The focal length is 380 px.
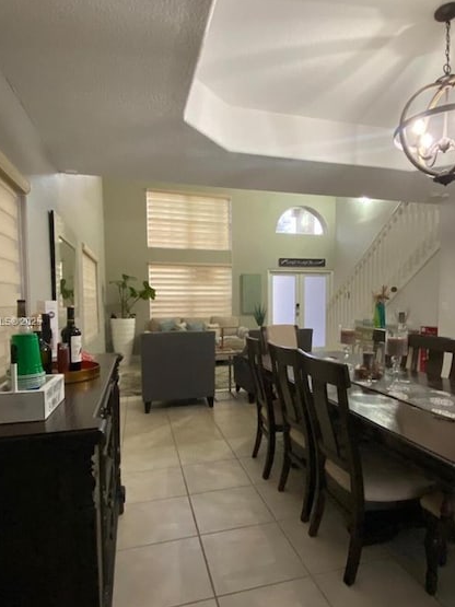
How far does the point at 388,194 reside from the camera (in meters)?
4.32

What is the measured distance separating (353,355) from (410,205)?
3.55 m

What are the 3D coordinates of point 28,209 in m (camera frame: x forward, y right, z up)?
(2.25, -1.12, 0.53)

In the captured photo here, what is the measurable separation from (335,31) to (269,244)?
21.4 feet

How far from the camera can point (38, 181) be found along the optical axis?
2657mm

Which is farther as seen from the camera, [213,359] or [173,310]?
[173,310]

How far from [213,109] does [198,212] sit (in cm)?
569

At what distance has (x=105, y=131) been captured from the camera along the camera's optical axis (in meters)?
2.74

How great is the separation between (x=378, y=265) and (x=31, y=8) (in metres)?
5.83

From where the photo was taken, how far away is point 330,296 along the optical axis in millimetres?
8681

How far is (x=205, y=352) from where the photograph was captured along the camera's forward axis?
439 cm

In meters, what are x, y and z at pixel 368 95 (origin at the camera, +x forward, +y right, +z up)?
(2.92, 1.09, 1.59)

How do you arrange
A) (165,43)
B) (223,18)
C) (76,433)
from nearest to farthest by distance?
1. (76,433)
2. (165,43)
3. (223,18)

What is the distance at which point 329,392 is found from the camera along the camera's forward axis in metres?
2.01

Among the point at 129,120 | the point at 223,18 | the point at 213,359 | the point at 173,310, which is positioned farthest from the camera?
the point at 173,310

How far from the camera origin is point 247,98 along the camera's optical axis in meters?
2.98

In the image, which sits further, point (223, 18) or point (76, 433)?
point (223, 18)

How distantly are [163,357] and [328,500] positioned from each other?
8.51 feet

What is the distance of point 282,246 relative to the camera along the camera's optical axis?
8821mm

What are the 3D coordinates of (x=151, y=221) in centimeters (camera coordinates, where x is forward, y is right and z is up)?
(828, -159, 172)

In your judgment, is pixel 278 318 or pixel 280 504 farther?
pixel 278 318

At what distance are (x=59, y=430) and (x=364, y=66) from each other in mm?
2867

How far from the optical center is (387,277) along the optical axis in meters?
6.01
